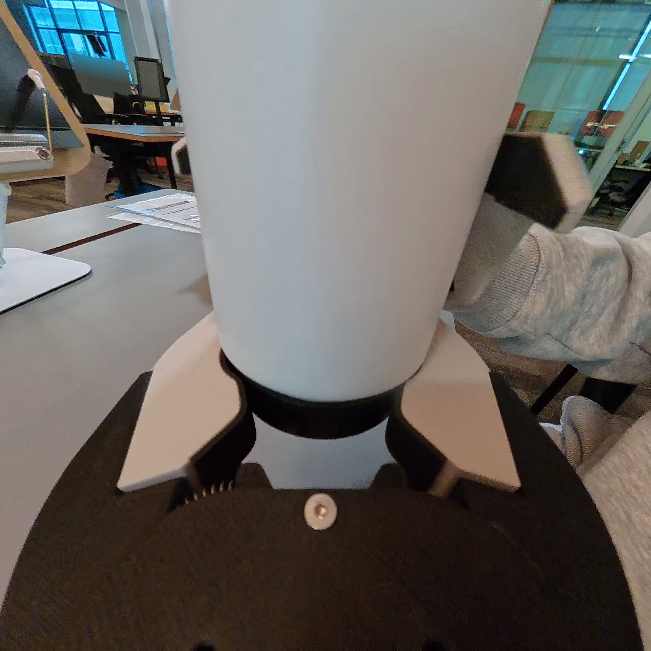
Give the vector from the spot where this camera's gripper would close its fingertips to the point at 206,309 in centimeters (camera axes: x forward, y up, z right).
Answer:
(18.6, 1.1, -14.3)

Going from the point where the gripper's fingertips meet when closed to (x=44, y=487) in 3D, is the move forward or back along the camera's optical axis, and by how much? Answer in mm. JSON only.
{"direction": "forward", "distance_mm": 23}

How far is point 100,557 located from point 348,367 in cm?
5.9

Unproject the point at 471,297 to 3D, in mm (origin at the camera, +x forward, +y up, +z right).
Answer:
(108, 11, 57)

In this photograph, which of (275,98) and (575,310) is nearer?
(275,98)

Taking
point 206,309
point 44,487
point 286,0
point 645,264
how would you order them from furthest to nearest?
point 206,309 > point 645,264 > point 44,487 > point 286,0

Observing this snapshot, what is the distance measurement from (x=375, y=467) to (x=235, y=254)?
0.186 m

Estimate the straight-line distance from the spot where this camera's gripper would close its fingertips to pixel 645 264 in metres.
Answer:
0.259

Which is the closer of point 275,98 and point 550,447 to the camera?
point 275,98

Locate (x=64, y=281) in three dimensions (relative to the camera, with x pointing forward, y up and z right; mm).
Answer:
(343, 55, -327)

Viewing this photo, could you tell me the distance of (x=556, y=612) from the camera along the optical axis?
0.039m

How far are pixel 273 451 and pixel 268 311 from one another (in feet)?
0.535

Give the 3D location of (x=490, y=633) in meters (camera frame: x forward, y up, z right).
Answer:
(0.037, -0.042, 0.023)

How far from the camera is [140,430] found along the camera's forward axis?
0.226 ft

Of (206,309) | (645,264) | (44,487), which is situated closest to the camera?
(44,487)

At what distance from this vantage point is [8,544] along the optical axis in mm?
145

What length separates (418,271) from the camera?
0.205ft

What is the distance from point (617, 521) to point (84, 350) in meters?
0.438

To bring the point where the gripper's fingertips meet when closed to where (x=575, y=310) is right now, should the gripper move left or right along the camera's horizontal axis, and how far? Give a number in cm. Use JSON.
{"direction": "right", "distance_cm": 20.2}

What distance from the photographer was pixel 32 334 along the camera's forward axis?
10.59 inches

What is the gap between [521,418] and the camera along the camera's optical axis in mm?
72

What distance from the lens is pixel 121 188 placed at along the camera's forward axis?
2.292 meters

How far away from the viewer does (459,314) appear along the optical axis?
23.6cm

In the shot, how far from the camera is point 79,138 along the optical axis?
326mm

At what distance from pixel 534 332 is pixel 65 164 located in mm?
511

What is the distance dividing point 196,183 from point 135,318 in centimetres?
30.2

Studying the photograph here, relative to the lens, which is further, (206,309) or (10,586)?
(206,309)
